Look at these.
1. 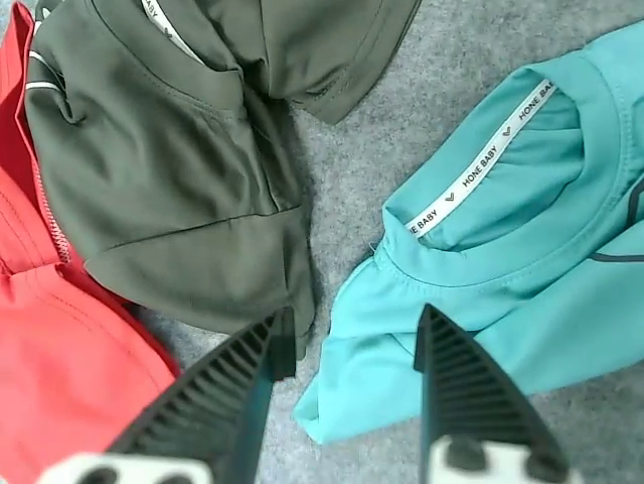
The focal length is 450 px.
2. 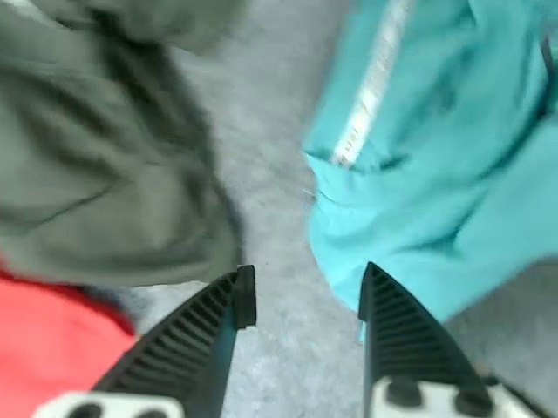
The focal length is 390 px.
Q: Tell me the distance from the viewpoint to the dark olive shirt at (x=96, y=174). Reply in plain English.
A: The dark olive shirt at (x=96, y=174) sits 20.4 cm from the camera.
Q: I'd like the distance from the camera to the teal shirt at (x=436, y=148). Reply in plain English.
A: From where the picture was taken, the teal shirt at (x=436, y=148) is about 20.8 cm away.
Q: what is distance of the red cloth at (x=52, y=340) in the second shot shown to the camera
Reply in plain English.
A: The red cloth at (x=52, y=340) in the second shot shown has a depth from the camera of 22.6 cm.
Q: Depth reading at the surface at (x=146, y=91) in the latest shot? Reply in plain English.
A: As far as I can tell, the surface at (x=146, y=91) in the latest shot is 20.4 cm from the camera.
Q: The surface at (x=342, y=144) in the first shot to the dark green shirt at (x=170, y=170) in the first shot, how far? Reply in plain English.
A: The actual distance between the surface at (x=342, y=144) in the first shot and the dark green shirt at (x=170, y=170) in the first shot is close to 9.4 cm.
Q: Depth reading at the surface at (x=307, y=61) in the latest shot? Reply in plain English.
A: From where the picture was taken, the surface at (x=307, y=61) in the latest shot is about 20.9 cm away.
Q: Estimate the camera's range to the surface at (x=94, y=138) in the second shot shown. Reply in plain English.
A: From the lens, the surface at (x=94, y=138) in the second shot shown is about 20.1 cm away.
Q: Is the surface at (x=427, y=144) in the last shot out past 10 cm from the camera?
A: Yes.
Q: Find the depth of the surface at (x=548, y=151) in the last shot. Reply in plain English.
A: The estimated depth of the surface at (x=548, y=151) in the last shot from the camera is 20.2 cm.
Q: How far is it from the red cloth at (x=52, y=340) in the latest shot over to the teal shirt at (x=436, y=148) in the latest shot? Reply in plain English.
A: The direct distance between the red cloth at (x=52, y=340) in the latest shot and the teal shirt at (x=436, y=148) in the latest shot works out to 23.9 cm.
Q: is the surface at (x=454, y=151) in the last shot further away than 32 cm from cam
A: No.
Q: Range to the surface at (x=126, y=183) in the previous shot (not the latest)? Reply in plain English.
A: The surface at (x=126, y=183) in the previous shot (not the latest) appears at a camera distance of 22.9 cm.
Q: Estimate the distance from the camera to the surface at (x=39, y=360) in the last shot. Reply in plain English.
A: Along the camera's viewing axis, the surface at (x=39, y=360) in the last shot is 22.7 cm out.
